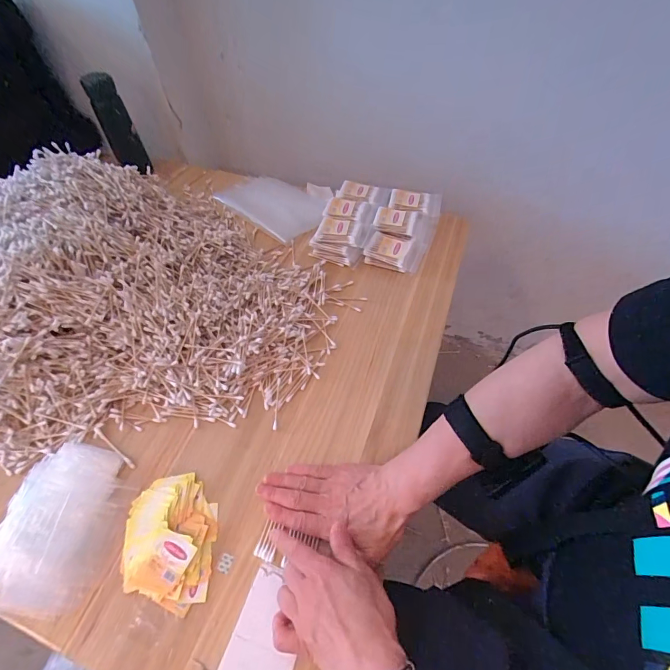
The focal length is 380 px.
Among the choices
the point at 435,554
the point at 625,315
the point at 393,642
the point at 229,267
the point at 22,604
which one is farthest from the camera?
the point at 435,554

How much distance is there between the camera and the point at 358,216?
2.051 feet

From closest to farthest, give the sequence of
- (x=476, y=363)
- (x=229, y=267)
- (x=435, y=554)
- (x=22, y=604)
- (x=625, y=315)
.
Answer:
(x=625, y=315)
(x=22, y=604)
(x=229, y=267)
(x=435, y=554)
(x=476, y=363)

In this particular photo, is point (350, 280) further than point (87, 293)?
Yes

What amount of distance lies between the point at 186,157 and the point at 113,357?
1.819 ft

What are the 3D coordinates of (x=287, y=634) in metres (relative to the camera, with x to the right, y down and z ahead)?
(-0.042, 0.267, 0.347)

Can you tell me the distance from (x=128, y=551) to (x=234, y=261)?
1.365 feet

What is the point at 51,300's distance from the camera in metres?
0.487

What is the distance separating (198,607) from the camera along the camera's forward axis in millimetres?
381

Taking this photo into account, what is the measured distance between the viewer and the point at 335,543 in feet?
1.207

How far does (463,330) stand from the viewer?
1.029 meters

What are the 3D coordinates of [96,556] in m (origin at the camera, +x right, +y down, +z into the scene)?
(-0.247, 0.228, 0.402)

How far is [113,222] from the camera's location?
22.42 inches

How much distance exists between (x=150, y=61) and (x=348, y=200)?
1.593ft

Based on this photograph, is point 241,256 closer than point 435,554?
Yes

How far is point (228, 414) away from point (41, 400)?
9.12 inches

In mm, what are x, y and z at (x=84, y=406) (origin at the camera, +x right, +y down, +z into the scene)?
(-314, 88, 481)

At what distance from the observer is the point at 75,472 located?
16.89 inches

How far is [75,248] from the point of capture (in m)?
0.515

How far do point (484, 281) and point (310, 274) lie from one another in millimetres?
449

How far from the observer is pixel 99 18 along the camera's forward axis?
2.234 feet

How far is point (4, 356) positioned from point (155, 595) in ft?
1.088

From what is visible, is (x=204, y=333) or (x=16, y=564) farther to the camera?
(x=204, y=333)
